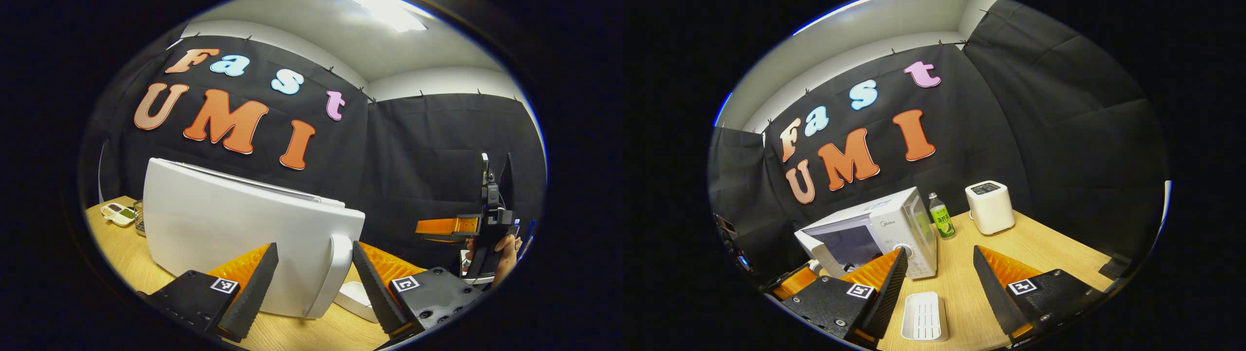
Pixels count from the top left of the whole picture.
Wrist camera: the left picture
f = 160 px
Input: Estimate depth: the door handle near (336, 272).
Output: 12.0 centimetres
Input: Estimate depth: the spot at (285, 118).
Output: 84.3 centimetres
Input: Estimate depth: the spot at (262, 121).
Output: 76.7 centimetres
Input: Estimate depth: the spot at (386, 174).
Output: 103.9 centimetres
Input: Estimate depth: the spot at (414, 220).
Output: 85.5 centimetres
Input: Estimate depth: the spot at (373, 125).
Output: 120.7 centimetres
